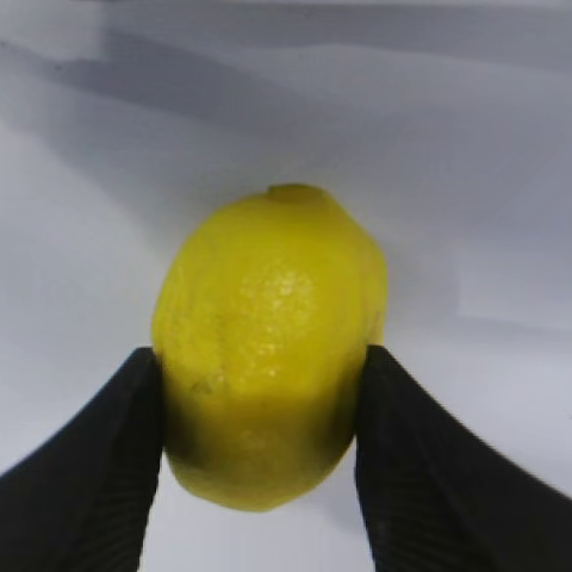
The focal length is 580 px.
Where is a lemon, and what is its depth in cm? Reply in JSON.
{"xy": [272, 306], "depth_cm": 10.8}
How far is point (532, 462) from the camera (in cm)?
16.3
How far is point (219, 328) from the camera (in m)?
0.109
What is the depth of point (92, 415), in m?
0.089
